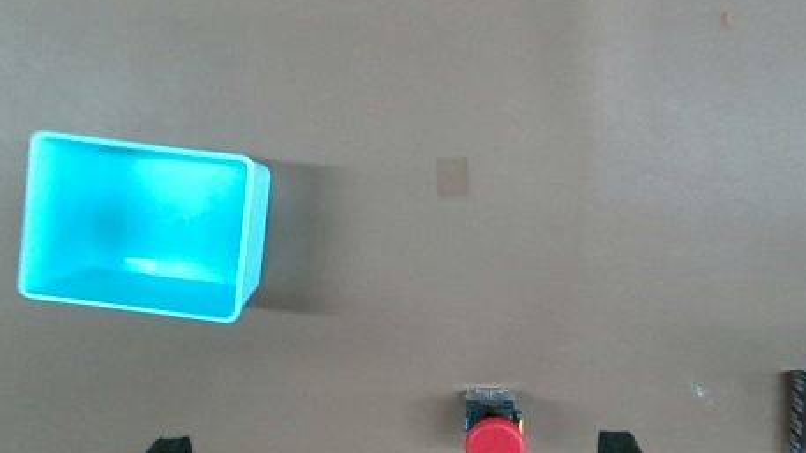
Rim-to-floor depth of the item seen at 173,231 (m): 0.068
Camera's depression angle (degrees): 83
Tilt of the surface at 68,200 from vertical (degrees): 8
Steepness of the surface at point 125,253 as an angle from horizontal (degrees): 4
